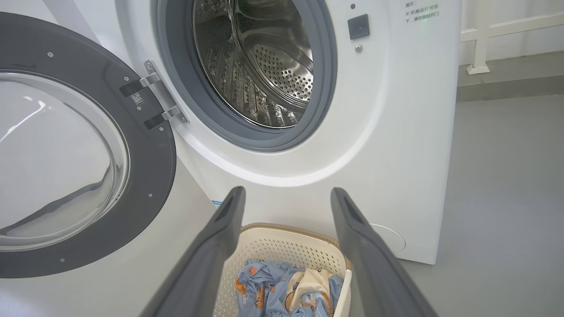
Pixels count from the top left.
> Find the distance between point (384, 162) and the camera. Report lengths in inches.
Around 12.6 in.
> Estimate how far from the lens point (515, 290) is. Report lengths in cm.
Estimated at 35.9 cm.
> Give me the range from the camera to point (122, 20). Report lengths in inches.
Its depth is about 14.8 in.
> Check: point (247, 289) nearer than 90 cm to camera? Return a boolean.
True
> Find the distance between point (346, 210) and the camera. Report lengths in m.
Maybe 0.089 m.
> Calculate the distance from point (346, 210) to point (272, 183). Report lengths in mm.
About 395 mm.
